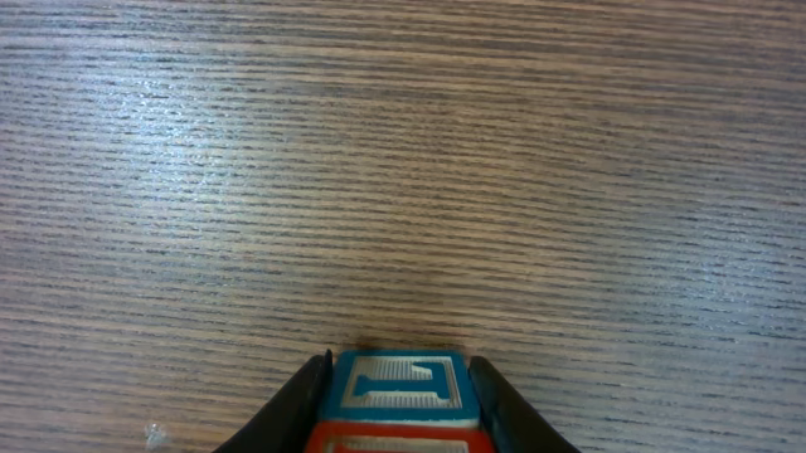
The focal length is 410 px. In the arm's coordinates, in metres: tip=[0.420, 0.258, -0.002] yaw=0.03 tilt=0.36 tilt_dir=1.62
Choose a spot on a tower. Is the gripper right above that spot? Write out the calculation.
Tower: pixel (397, 380)
Where the gripper would land: (398, 375)
Offset right in the image ≈ 0.000 m
Offset up in the image ≈ 0.003 m
Image right, in the arm's axes = (cos(yaw), sin(yaw)) = (cos(0.03), sin(0.03)) = (1.000, 0.030)
Image up, in the arm's axes = (-sin(yaw), cos(yaw)) = (-0.030, 1.000)
Move = offset right × image right + offset up × image up = 0.000 × (1.000, 0.030) + 0.003 × (-0.030, 1.000) = (0.000, 0.003) m
New position = tip + move = (0.420, 0.258) + (0.000, 0.003) = (0.420, 0.261) m
Length of the move = √(0.000² + 0.003²) = 0.003 m
Lined up (within 0.02 m)? 0.003 < 0.02, so yes
